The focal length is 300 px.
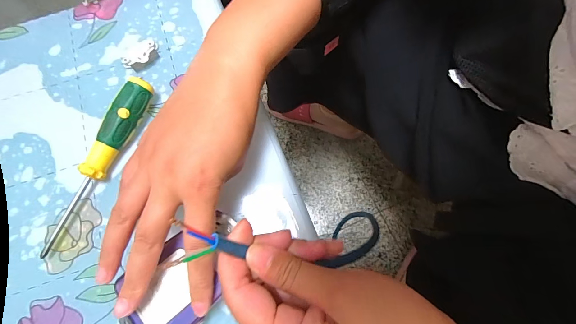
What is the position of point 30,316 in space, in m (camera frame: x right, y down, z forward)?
(-0.210, 0.125, 0.241)

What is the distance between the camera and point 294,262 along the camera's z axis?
0.163 metres

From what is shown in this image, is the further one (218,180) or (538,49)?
(538,49)

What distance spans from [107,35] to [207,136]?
227 millimetres

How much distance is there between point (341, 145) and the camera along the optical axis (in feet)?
2.453

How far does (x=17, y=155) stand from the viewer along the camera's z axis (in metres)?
0.285

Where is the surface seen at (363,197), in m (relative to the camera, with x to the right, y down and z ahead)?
(0.179, 0.084, 0.699)

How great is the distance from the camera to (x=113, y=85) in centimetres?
30.3

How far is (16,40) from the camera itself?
0.328 metres

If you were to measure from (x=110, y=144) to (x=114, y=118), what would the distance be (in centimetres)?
2.4

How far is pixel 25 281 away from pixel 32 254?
2.2 centimetres

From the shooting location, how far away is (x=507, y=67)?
0.314 meters

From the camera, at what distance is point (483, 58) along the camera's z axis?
324 millimetres

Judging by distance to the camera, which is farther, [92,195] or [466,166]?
[466,166]

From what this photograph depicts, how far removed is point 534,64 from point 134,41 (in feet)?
1.371

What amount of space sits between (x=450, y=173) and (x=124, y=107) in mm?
368

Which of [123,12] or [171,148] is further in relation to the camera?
[123,12]

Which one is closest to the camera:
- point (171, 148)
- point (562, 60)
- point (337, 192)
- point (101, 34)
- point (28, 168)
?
point (171, 148)

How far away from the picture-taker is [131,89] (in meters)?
0.272

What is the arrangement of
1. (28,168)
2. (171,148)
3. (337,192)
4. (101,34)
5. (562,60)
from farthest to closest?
1. (337,192)
2. (101,34)
3. (28,168)
4. (562,60)
5. (171,148)

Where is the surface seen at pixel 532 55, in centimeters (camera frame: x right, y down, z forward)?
(25.0, -10.9, 30.3)

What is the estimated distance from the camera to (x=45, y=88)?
30.7 centimetres

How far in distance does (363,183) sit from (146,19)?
0.553 metres
